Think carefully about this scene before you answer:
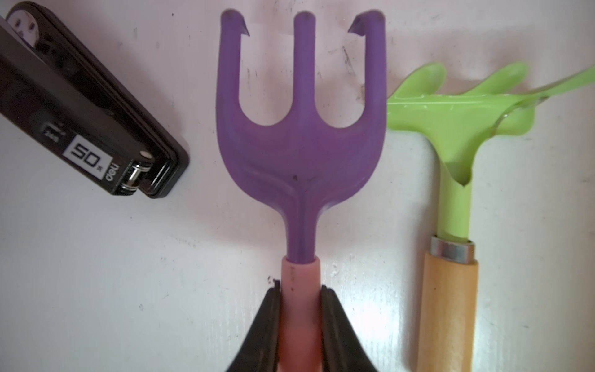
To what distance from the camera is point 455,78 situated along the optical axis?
11.0cm

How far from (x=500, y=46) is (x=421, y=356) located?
0.157 metres

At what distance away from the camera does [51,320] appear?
16.2cm

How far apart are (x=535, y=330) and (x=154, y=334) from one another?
0.235m

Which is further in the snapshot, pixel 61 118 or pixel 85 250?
pixel 85 250

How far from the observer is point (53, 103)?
0.322 feet

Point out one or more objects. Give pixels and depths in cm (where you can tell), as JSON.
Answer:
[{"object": "purple hand rake", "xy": [300, 152]}, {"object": "black stapler", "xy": [87, 119], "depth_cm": 10.2}]

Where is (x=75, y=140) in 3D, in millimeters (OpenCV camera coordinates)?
(-108, -19, 101)

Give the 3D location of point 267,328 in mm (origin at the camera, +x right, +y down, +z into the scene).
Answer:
(-10, 45, 69)

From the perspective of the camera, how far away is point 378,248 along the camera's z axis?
12.2 cm

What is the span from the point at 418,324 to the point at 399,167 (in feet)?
0.286

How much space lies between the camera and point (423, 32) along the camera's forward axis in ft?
0.364

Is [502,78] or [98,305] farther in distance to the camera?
[98,305]

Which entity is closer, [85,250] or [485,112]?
[485,112]

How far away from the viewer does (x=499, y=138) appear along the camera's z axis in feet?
0.359

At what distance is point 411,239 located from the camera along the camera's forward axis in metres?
0.119

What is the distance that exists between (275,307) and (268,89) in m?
0.108

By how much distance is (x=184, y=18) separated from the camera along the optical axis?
0.131m
